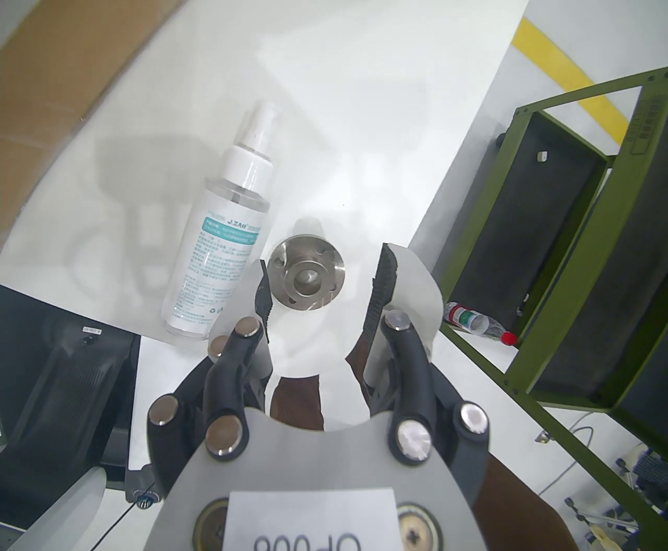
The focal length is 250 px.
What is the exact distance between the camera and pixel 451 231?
859mm

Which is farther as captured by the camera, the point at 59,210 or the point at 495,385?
the point at 495,385

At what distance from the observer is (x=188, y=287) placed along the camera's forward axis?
0.14 metres

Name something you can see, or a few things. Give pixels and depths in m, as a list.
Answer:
- metal flange (307, 279): 0.172 m
- spray bottle (225, 252): 0.145 m

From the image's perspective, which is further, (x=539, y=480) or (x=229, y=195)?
(x=539, y=480)

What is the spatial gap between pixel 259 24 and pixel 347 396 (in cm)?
105.1

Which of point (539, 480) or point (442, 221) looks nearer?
point (442, 221)

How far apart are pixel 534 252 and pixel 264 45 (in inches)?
37.72

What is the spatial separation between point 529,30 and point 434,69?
3.233 feet

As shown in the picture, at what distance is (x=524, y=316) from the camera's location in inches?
32.17

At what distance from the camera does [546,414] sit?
402 millimetres

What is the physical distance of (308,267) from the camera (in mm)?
170

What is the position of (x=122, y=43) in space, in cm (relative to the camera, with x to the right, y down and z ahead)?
(-10.8, -11.9, 12.1)

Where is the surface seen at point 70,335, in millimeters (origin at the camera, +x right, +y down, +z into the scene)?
(-577, 157, 535)

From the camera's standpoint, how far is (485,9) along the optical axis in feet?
0.49

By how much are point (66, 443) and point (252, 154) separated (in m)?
0.74

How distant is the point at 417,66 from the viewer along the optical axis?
0.15 m

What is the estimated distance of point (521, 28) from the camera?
0.68 metres
